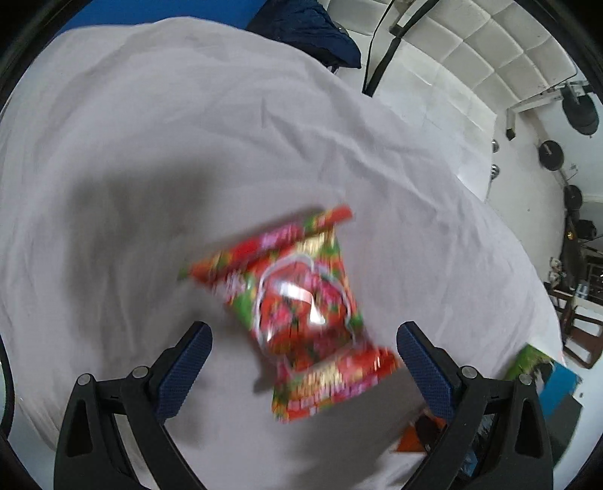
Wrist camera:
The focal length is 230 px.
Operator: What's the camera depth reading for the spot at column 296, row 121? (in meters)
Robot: 0.112 metres
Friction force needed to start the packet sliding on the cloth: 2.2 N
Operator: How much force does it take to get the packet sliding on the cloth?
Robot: It takes 2.2 N to start the packet sliding.
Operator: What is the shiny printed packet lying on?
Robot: A pale cloth-covered surface
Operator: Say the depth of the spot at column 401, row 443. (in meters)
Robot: 0.162 metres
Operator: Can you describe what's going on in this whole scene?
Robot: A shiny, colourful packet lies on a pale cloth between the two open fingers of a gripper. More colourful items sit near the lower right edge, and behind the surface there is a white padded seat or panel along with some dark furniture. The view is round, with dark corners.
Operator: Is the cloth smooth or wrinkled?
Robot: The cloth is wrinkled, with soft creases across it.
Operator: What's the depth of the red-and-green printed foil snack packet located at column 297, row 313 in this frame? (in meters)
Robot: 0.109 metres
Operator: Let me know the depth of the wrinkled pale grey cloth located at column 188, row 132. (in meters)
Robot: 0.104 metres
